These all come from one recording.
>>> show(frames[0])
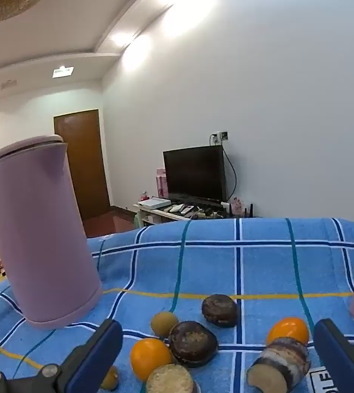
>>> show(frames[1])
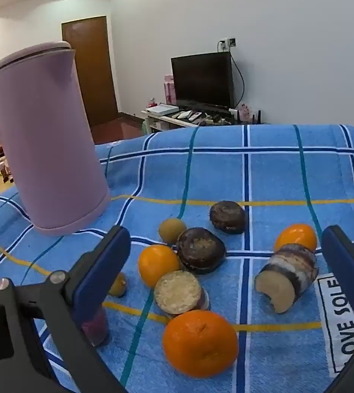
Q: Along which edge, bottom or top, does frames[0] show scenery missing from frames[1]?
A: top
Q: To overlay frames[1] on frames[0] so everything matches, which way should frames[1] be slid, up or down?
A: down
